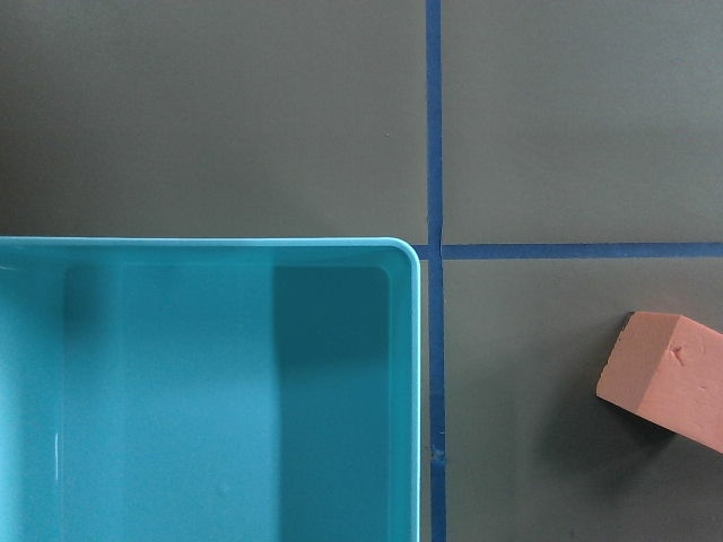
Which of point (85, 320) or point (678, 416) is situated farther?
point (85, 320)

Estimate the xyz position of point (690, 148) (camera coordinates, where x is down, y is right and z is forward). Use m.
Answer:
(-0.084, 0.221, 0.351)

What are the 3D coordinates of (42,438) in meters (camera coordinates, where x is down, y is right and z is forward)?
(0.109, -0.211, 0.345)

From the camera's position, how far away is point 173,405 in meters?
0.35

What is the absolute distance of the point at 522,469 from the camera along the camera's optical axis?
0.35m

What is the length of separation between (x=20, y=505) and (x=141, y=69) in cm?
29.5

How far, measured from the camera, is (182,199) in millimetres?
357

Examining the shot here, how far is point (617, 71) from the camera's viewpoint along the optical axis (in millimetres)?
353

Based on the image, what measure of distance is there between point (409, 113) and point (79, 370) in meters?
0.28

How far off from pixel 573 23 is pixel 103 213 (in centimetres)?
34.4

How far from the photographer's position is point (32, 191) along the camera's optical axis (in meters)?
0.36

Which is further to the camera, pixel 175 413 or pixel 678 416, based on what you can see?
pixel 175 413

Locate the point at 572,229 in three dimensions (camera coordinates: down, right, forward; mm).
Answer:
(-30, 141, 352)

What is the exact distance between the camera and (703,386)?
0.29m

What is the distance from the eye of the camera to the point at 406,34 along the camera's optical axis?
1.167 ft

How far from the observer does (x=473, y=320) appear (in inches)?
13.90

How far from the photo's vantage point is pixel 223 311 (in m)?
0.35

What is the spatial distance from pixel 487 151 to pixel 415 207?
61 millimetres

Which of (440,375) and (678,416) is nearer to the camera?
(678,416)

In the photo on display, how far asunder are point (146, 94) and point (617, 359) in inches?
14.16

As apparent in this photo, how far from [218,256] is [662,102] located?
0.31 meters
